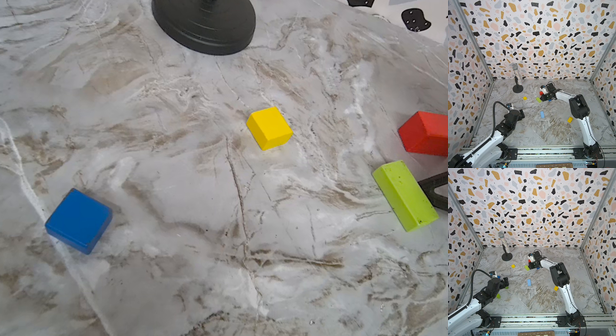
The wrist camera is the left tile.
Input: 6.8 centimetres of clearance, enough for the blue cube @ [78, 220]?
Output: Yes.
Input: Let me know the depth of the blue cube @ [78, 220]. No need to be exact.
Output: 21 centimetres.
